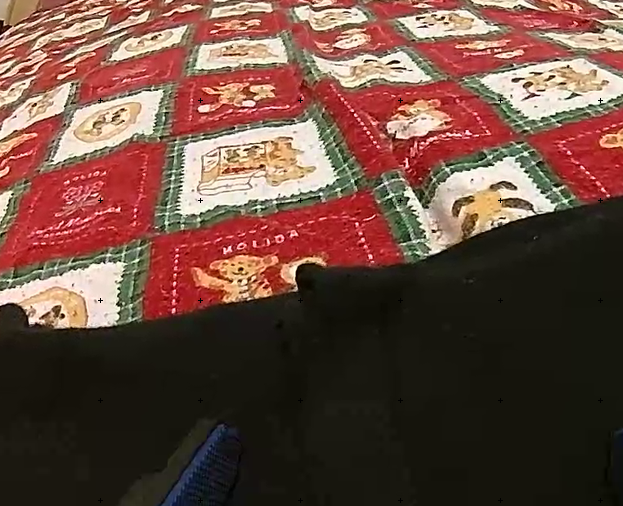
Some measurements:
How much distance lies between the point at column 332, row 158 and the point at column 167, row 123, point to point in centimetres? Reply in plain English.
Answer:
The distance separating the point at column 332, row 158 and the point at column 167, row 123 is roughly 13 cm.
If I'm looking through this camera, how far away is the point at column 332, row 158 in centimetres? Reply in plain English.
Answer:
The z-distance from the camera to the point at column 332, row 158 is 23 cm.
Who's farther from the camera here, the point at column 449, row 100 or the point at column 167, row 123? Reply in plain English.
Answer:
As for the point at column 449, row 100 and the point at column 167, row 123, the farther away is the point at column 167, row 123.
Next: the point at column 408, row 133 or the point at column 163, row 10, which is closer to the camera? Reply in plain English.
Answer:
Of the point at column 408, row 133 and the point at column 163, row 10, the one in front from the camera's view is the point at column 408, row 133.
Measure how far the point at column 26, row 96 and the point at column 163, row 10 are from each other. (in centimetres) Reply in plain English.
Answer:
The 3D distance between the point at column 26, row 96 and the point at column 163, row 10 comes to 33 cm.
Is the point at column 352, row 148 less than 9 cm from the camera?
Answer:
nope
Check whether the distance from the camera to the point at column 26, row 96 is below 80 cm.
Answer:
yep
